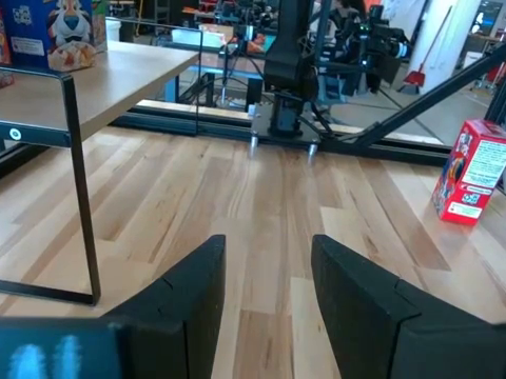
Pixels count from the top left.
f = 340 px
How wide is the red box at (485, 146), for grasping purposes (mm)? Reply in plain English. The red box at (485, 146): about 66 mm.
How long is the red box at (485, 146) please (mm)? Reply in plain English. Looks like 133 mm.
What's the depth to the blue cereal box at (56, 33) (mm)? Reply in plain English. 313 mm or so.
